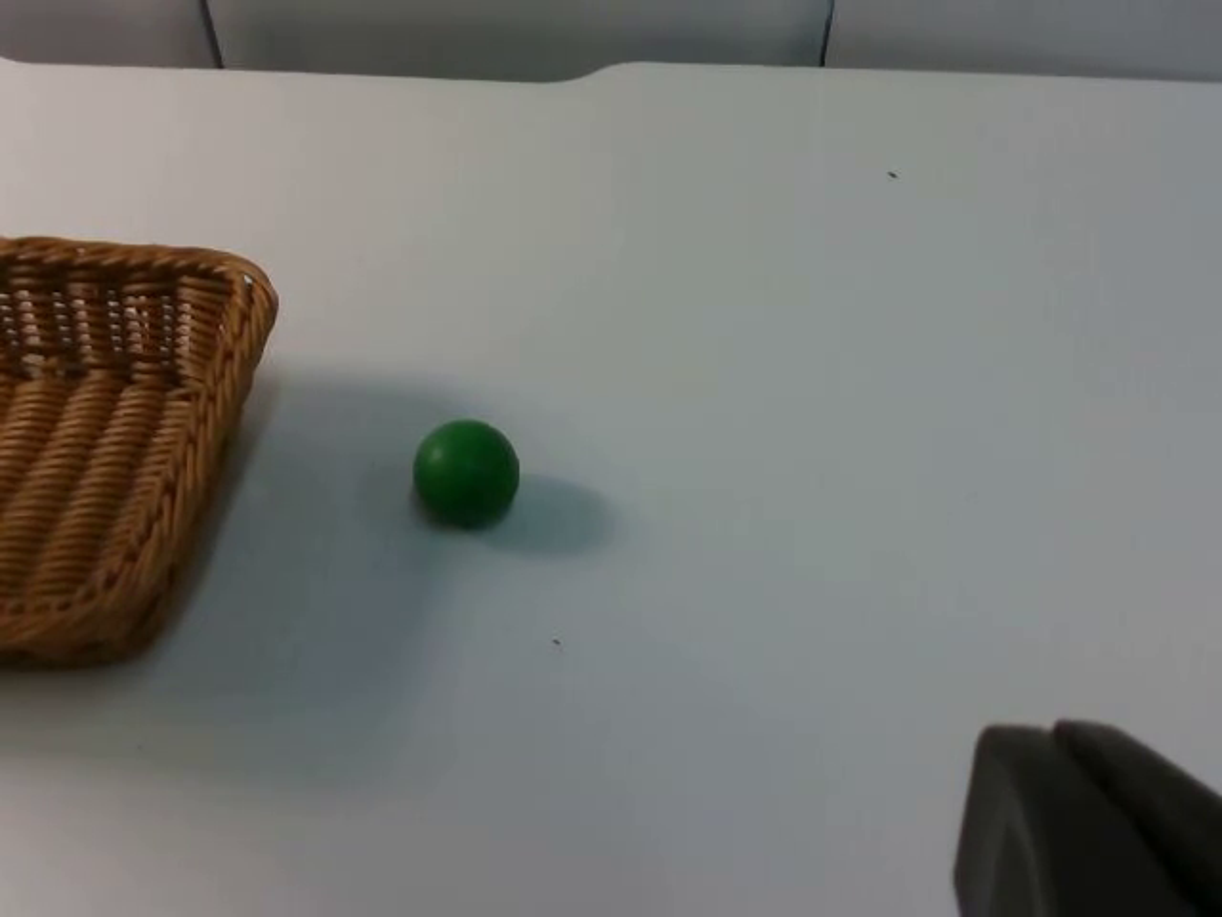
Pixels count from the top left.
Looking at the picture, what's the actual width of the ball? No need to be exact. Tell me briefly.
Side to side, the width of the ball is about 4 cm.
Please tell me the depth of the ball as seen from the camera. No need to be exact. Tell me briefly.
The ball has a depth from the camera of 47 cm.
